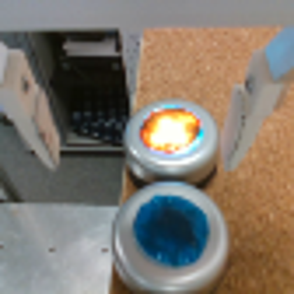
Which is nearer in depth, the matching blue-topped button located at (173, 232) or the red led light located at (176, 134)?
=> the matching blue-topped button
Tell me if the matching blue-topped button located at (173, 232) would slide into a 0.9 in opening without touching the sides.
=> no
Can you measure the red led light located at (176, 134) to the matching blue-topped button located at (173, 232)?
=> 76 mm
